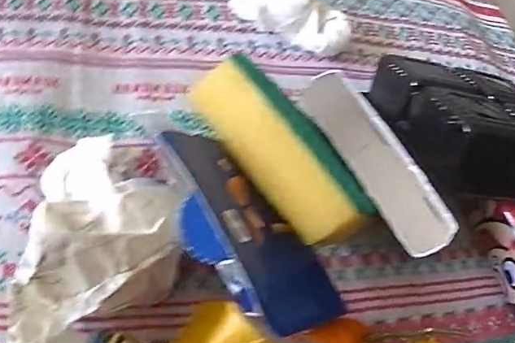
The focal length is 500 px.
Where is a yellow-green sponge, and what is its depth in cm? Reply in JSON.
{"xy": [280, 151], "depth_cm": 19.0}
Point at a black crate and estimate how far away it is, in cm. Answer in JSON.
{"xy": [479, 139], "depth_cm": 18.6}
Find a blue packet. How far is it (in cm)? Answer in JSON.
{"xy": [251, 249], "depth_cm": 16.5}
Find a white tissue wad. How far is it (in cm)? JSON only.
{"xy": [292, 9], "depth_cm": 26.5}
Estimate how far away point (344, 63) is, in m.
0.29
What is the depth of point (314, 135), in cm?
19.2
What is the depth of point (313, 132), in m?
0.19
